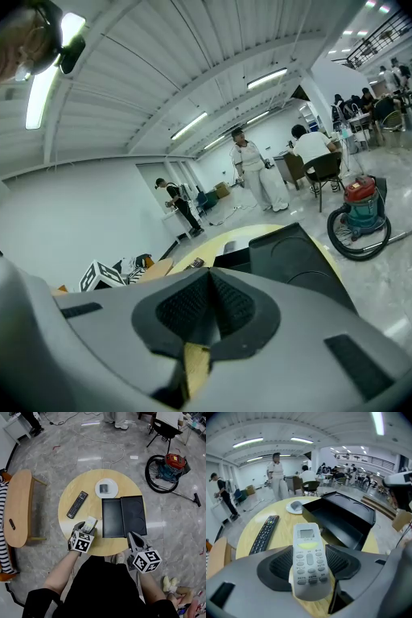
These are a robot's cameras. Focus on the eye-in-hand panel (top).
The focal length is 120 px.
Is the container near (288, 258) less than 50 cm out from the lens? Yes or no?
Yes
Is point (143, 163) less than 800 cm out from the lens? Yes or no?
Yes
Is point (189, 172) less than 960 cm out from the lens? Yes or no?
Yes
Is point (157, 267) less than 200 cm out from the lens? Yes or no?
Yes
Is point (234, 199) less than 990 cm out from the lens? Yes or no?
Yes
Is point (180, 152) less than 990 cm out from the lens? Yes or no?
Yes
